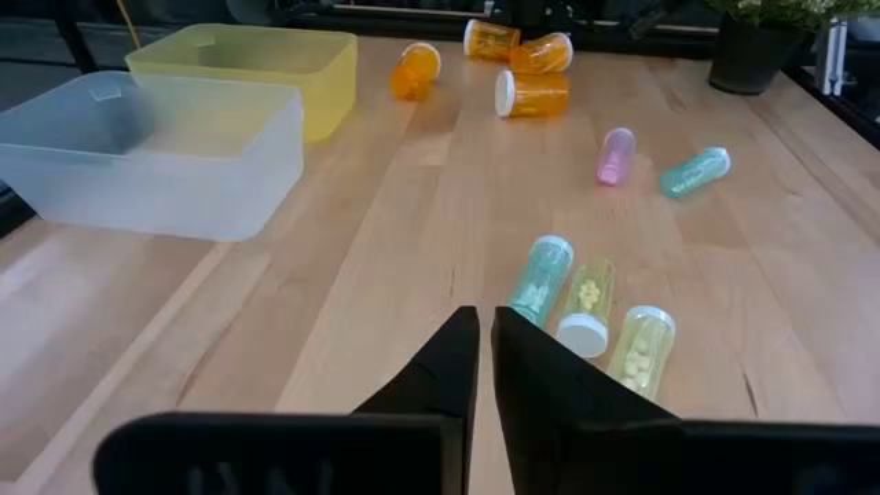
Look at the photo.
Along the camera's depth axis, the translucent orange plastic bottle at 417,70 relative to the white cap at 582,334 is farther.
Horizontal move in the image needed to bring the teal bottle at 707,167 to the translucent orange plastic bottle at 417,70: left.
toward the white cap at 582,334, the camera-relative depth direction for the teal bottle at 707,167: closer
the on-screen vertical direction for getting the translucent orange plastic bottle at 417,70 to the pink bottle at 619,149 is down
Vertical direction of the white cap at 582,334 from the pink bottle at 619,149 in the frame: down
